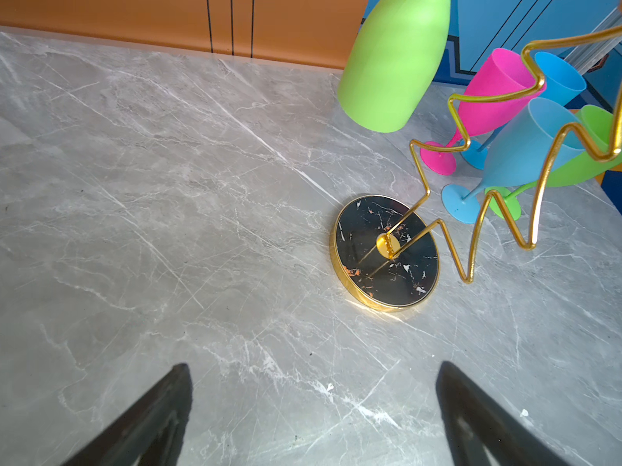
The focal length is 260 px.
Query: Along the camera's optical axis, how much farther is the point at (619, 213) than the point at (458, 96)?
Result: 318mm
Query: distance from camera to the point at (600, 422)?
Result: 336mm
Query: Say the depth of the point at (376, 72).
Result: 218mm
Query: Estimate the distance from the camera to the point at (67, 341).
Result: 251mm
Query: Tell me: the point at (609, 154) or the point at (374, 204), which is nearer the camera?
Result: the point at (609, 154)
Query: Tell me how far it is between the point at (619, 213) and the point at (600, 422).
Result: 443mm
